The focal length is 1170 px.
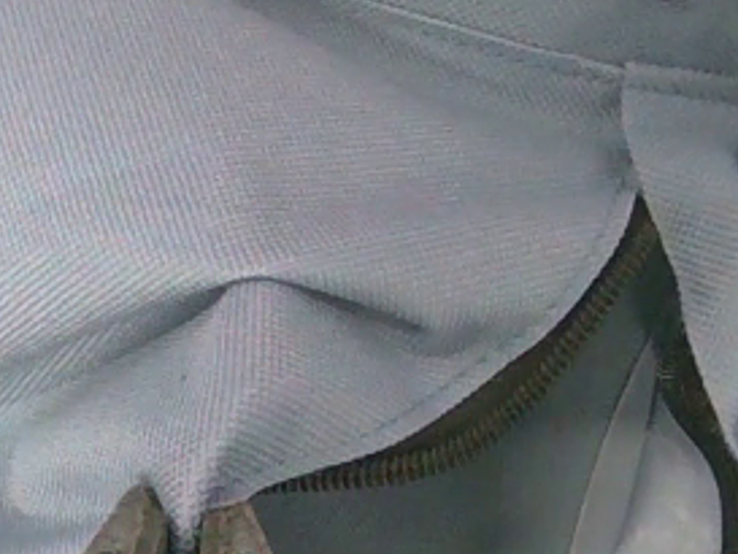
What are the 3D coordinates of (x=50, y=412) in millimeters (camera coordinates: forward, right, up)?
(156, -44, -19)

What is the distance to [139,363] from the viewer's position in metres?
0.151

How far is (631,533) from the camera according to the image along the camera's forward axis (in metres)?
0.221

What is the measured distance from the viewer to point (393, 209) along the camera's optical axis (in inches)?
6.49

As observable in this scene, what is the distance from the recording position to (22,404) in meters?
0.160

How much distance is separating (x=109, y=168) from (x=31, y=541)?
5.2cm

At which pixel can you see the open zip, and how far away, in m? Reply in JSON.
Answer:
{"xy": [698, 509], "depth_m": 0.220}

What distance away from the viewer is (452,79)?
188 mm

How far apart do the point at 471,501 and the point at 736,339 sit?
0.059 m

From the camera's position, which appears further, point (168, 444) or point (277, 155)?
point (277, 155)

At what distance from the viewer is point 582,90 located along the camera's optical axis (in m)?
0.191

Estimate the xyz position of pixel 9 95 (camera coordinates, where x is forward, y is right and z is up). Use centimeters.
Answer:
(16.5, -5.2, 2.6)

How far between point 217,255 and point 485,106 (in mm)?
56

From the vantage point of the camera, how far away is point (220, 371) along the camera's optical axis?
0.142 m

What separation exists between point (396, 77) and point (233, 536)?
0.088 metres

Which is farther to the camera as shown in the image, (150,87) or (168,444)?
(150,87)

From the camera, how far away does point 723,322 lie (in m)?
0.185
